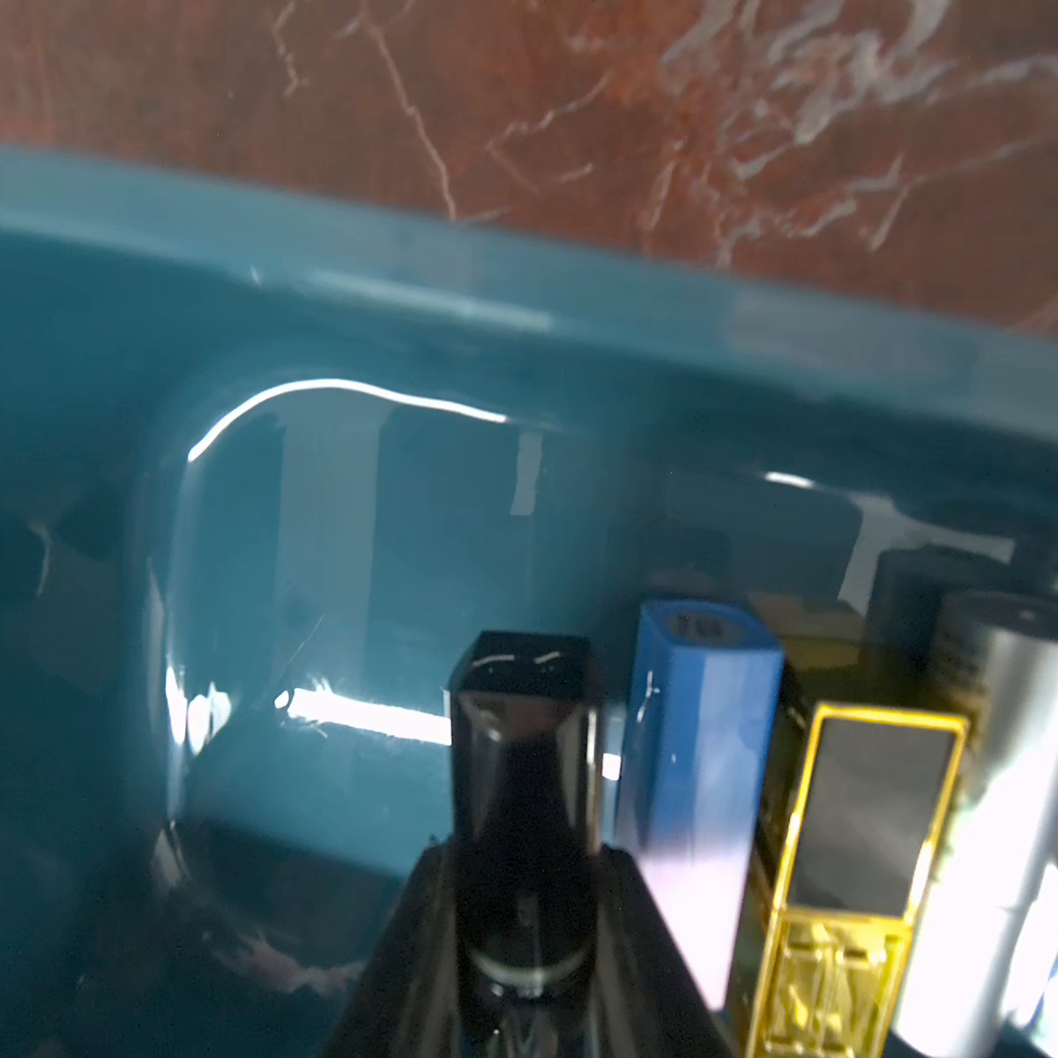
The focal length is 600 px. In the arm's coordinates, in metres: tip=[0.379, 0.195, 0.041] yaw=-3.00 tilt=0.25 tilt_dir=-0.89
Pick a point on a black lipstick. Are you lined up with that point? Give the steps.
Black lipstick: at (525, 733)
Where the gripper would land: (524, 869)
Offset right in the image ≈ 0.003 m
Offset up in the image ≈ 0.034 m
Image right, in the arm's axes = (cos(yaw), sin(yaw)) = (cos(-3.00), sin(-3.00)) = (-0.990, -0.141)
Image up, in the arm's axes = (-sin(yaw), cos(yaw)) = (0.141, -0.990)
Move = offset right * image right + offset up * image up = 0.003 * (-0.990, -0.141) + 0.034 * (0.141, -0.990) = (0.002, -0.034) m
Goal = tip + move = (0.379, 0.195) + (0.002, -0.034) = (0.381, 0.161) m
Length of the move = sqrt(0.002^2 + (-0.034)^2) = 0.034 m
Lined up (within 0.02 m)? 0.034 >= 0.02, so no
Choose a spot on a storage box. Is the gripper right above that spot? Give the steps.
Storage box: at (337, 248)
Where the gripper would land: (524, 869)
Offset right in the image ≈ -0.009 m
Offset up in the image ≈ 0.080 m
Image right, in the arm's axes = (cos(yaw), sin(yaw)) = (cos(-3.00), sin(-3.00)) = (-0.990, -0.141)
Image up, in the arm's axes = (-sin(yaw), cos(yaw)) = (0.141, -0.990)
Move = offset right * image right + offset up * image up = -0.009 * (-0.990, -0.141) + 0.080 * (0.141, -0.990) = (0.020, -0.078) m
Goal = tip + move = (0.379, 0.195) + (0.020, -0.078) = (0.399, 0.117) m
Length of the move = sqrt(0.020^2 + (-0.078)^2) = 0.081 m
Lined up (within 0.02 m)? 0.081 >= 0.02, so no
